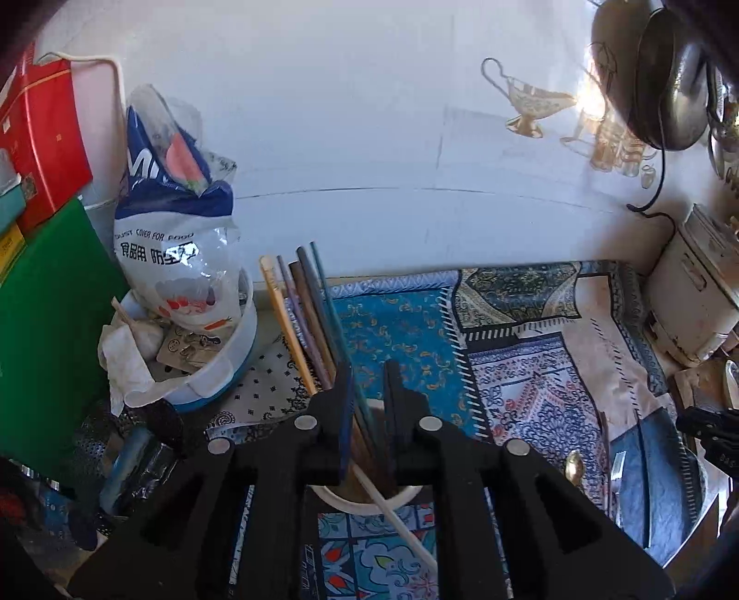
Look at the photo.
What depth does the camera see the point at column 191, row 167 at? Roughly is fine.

About 0.14 m.

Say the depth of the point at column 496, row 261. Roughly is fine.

About 0.38 m.

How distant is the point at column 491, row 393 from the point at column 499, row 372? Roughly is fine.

About 0.03 m apart.

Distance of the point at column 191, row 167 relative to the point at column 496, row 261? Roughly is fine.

The distance is about 0.38 m.

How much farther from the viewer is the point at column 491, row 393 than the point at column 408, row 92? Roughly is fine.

Around 0.10 m, I think.

